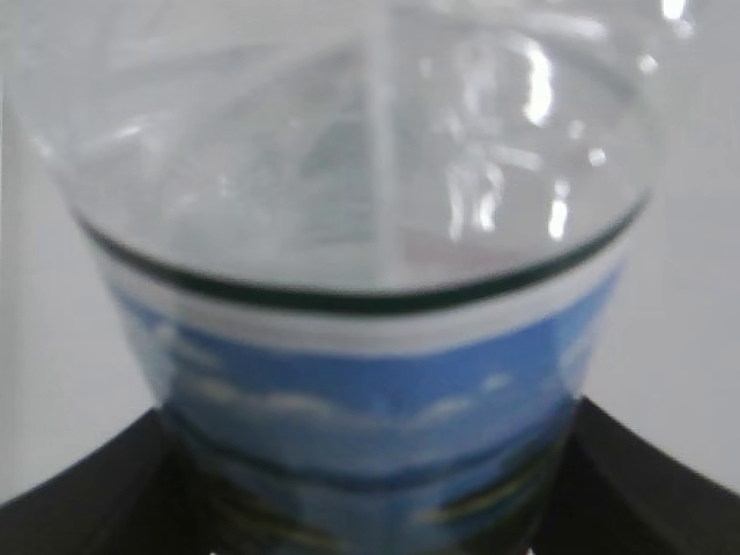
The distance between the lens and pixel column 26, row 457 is 0.38 m.
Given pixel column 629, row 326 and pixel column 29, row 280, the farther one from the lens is pixel column 29, row 280.
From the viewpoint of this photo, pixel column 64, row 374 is 0.39 m away.
